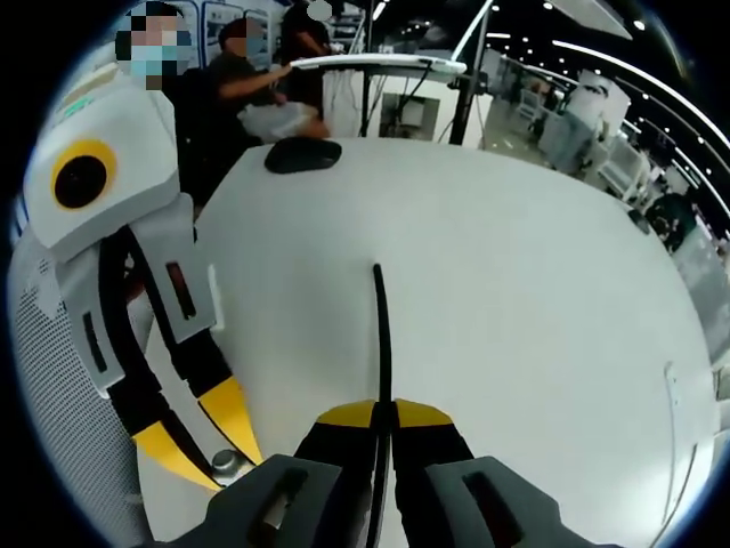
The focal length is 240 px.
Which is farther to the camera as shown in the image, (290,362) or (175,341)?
(290,362)

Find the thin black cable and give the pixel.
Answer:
[384,336]

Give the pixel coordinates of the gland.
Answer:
[225, 462]

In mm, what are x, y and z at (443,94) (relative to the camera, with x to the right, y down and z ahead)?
(449, -1276, 1207)

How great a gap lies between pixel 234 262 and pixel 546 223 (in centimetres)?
35.6

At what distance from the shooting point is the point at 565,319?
16.7 cm

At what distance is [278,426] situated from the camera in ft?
0.371

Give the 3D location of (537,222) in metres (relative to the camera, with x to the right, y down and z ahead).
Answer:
(0.203, -0.078, 0.248)

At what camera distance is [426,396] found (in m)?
0.130

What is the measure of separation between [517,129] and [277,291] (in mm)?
4501

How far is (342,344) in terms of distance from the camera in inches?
5.79

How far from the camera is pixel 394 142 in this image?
33.7 cm

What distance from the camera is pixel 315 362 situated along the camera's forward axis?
0.139 metres

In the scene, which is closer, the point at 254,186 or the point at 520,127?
the point at 254,186

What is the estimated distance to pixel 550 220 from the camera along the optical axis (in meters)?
0.256

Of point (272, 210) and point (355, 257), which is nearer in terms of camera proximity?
point (355, 257)

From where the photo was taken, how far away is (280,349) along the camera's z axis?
0.141 m

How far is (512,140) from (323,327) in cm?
376.6

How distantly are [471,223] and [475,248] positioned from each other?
0.037m
